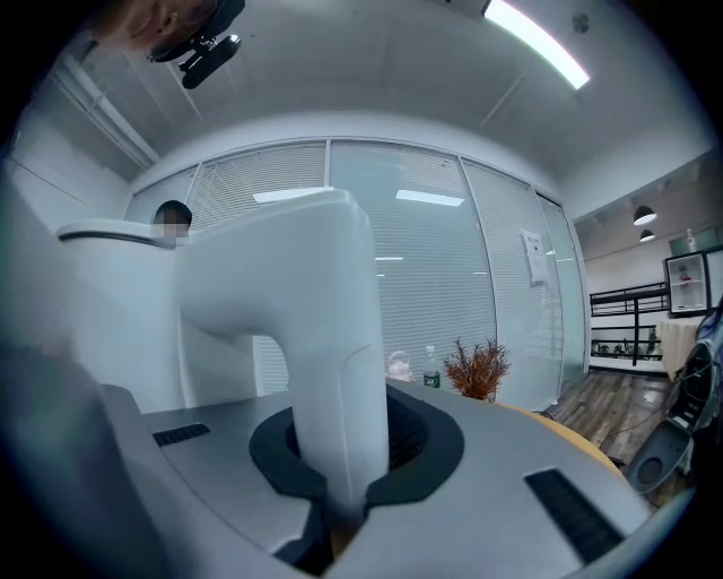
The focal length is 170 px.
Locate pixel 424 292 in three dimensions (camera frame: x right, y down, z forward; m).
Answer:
(0.339, 0.010, 0.917)

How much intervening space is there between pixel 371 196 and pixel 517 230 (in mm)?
1260

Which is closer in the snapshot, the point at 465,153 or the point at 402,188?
the point at 402,188

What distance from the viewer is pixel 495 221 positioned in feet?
3.489

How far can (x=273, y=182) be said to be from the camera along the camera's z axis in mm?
910

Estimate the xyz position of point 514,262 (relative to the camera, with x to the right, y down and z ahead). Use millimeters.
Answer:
(1150, -211, 1038)

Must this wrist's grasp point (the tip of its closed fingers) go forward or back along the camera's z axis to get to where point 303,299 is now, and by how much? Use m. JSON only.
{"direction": "back", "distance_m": 0.050}

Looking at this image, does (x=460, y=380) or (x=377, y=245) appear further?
(x=377, y=245)

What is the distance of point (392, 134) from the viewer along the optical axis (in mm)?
1063

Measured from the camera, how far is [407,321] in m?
0.886

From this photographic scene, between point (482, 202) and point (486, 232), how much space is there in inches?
10.48

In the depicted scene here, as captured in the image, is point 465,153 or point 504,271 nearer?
point 504,271

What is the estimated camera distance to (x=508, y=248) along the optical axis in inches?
41.25

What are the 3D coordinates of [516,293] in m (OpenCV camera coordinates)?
(1.129, 0.021, 1.005)

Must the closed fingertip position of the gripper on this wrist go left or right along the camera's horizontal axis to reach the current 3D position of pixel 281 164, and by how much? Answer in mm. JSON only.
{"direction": "left", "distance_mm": 541}

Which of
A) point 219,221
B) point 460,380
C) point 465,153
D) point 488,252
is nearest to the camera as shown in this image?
point 460,380

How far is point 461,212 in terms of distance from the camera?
1028 mm

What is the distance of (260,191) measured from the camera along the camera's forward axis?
35.15 inches

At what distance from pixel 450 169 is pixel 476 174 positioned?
10.73 inches

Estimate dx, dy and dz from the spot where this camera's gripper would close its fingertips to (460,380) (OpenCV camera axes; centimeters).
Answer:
(29.8, 21.6, 33.0)

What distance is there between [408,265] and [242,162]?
1.369 metres

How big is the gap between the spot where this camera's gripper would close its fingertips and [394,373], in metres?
0.596

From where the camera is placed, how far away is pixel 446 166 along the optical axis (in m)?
1.081

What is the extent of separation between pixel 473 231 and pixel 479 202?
0.288 meters

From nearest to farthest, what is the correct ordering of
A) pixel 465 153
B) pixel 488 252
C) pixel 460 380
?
pixel 460 380
pixel 488 252
pixel 465 153

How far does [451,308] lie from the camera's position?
924 mm

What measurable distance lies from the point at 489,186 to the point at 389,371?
5.338ft
